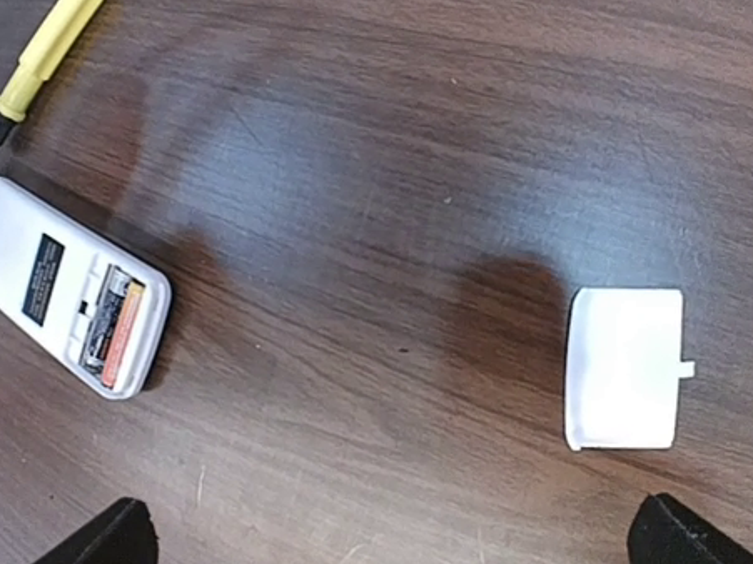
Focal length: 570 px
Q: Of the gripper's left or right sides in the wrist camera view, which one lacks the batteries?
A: right
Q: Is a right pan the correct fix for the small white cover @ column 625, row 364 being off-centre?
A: yes
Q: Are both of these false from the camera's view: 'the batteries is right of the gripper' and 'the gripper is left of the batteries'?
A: yes
